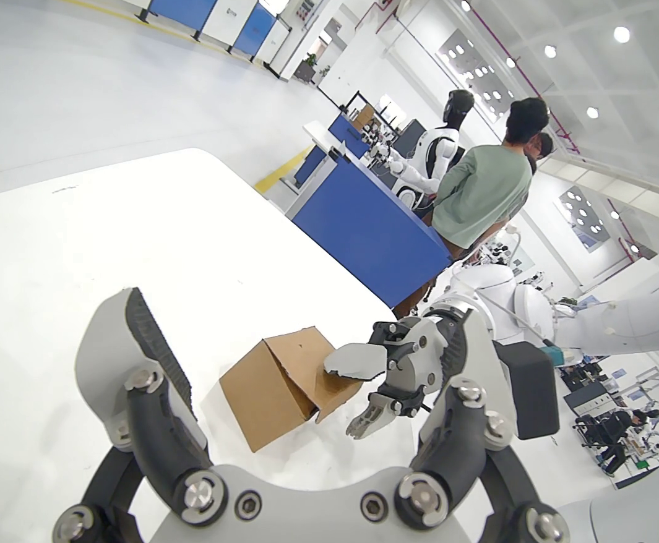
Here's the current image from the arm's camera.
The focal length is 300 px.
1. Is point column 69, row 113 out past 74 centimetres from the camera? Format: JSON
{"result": true}
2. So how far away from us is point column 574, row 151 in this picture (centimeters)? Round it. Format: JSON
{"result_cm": 658}
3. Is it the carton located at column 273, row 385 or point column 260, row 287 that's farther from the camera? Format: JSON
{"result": "point column 260, row 287"}
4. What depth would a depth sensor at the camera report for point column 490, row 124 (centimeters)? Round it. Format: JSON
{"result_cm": 659}
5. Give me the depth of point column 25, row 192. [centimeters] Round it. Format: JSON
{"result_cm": 27}
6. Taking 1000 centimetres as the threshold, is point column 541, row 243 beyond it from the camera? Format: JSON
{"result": false}
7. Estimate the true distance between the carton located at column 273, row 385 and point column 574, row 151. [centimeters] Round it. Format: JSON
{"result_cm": 868}
